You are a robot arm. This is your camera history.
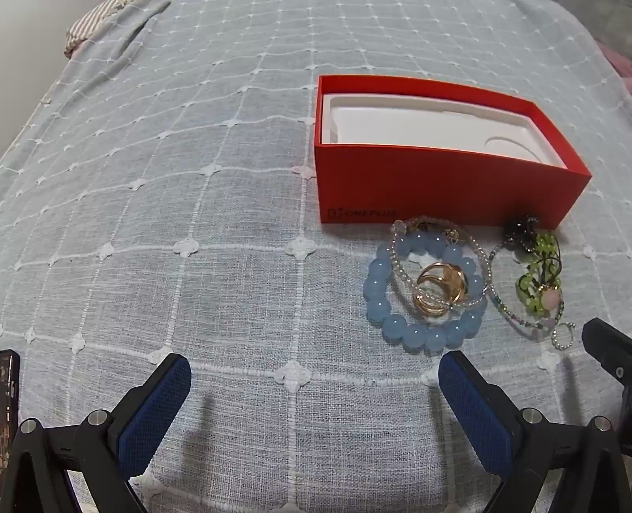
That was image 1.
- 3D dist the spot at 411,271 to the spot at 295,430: 9.8 centimeters
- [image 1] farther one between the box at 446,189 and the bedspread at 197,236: The bedspread
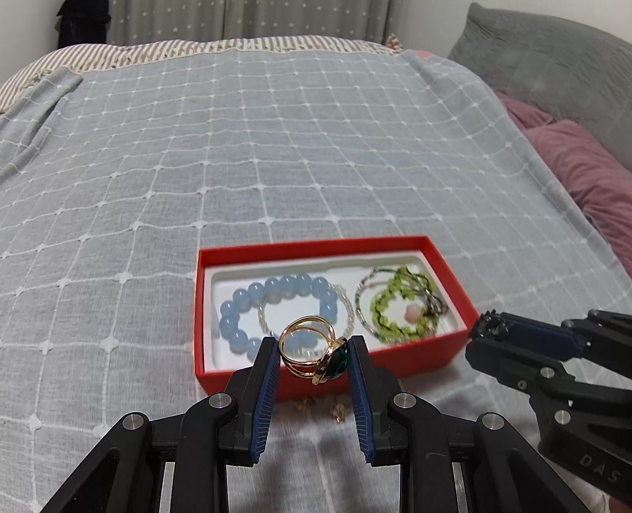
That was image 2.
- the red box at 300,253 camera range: 19.7 centimeters
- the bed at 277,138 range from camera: 39.9 centimeters
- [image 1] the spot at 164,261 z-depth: 15.4 centimeters
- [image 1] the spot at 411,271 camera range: 14.4 centimeters
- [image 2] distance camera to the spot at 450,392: 18.1 centimeters
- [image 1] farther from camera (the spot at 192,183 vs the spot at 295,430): The spot at 192,183
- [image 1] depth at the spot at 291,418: 10.7 centimeters
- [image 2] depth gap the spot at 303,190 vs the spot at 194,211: 5.2 centimeters
